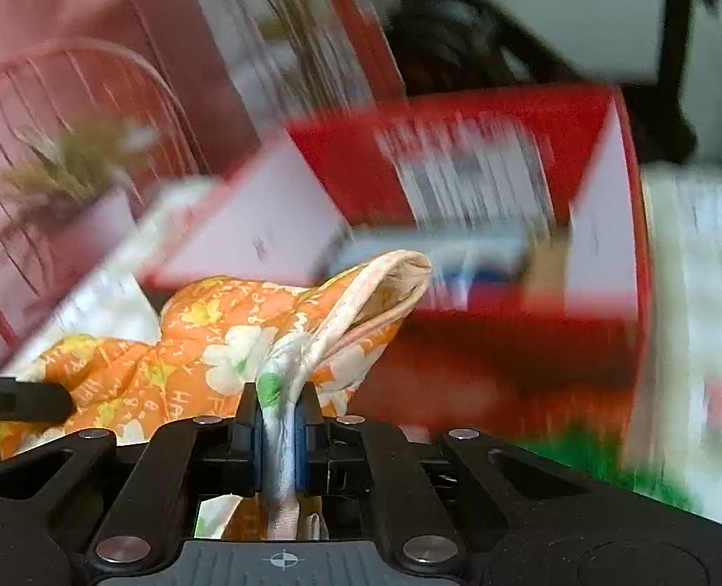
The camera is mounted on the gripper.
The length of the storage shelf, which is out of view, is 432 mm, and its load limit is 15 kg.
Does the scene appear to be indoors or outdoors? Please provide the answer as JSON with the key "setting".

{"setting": "indoors"}

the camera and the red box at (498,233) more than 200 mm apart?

yes

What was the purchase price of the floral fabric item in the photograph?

The price of the floral fabric item cannot be determined from the photograph.

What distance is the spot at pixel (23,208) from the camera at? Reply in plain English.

In this image, the depth of the spot at pixel (23,208) is roughly 609 mm.

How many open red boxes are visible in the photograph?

There is one open red box visible.

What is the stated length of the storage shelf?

The stated length of the storage shelf is 432 mm.

